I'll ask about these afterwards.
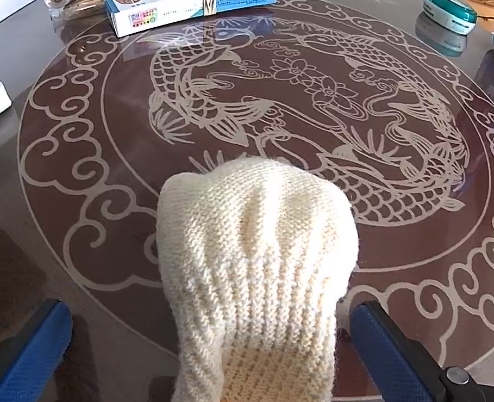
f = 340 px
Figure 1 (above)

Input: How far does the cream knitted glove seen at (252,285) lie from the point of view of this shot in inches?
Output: 3.5
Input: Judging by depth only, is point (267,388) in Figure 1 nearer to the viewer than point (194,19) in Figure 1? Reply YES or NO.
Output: YES
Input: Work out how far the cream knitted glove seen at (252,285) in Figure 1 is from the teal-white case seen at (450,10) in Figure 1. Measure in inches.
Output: 15.8
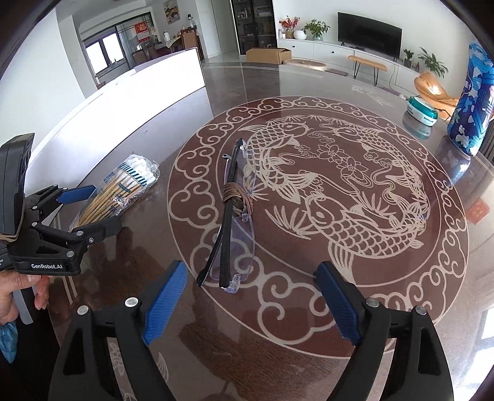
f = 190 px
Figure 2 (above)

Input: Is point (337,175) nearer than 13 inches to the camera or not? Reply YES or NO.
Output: YES
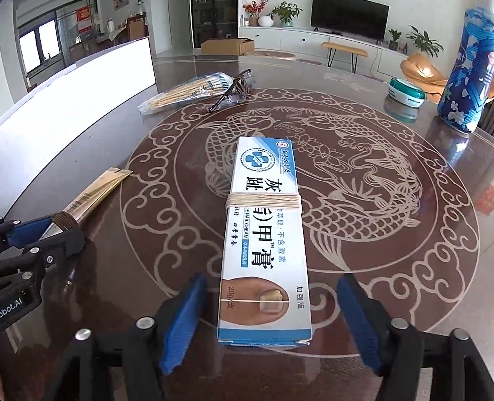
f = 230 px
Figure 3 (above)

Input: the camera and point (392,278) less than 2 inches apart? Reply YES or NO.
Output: NO
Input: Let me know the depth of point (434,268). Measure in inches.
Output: 4.6
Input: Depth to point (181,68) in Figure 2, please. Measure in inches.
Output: 11.3
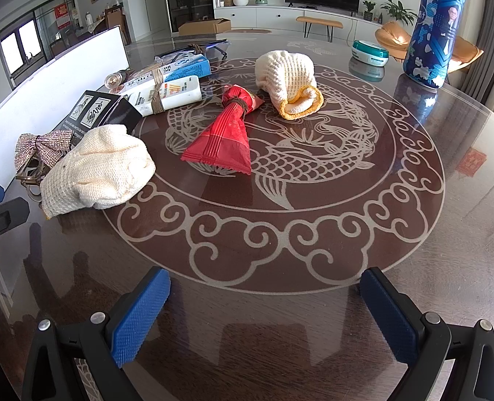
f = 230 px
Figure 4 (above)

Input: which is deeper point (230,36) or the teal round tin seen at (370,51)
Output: point (230,36)
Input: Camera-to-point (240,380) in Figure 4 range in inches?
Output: 3.3
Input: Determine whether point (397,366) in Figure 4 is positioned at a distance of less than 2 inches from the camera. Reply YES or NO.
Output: NO
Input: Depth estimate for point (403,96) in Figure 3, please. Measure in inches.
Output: 11.9
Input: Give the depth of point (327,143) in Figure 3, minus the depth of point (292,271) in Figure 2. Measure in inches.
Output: 3.7
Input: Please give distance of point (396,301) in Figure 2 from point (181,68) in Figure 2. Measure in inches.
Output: 18.7
